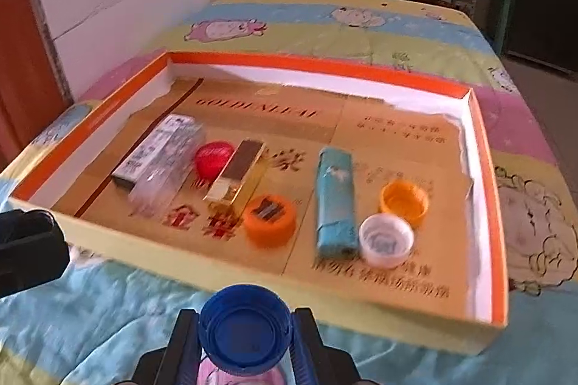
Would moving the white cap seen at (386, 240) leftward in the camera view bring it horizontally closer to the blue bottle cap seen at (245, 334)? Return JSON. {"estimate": "yes"}
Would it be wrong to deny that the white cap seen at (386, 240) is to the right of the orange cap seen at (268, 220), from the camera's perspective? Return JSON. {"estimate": "yes"}
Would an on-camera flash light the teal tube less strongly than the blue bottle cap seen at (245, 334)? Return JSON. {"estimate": "yes"}
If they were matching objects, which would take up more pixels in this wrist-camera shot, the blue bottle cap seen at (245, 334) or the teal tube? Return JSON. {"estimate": "the blue bottle cap"}
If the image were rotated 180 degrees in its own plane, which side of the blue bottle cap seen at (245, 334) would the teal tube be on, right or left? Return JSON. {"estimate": "left"}
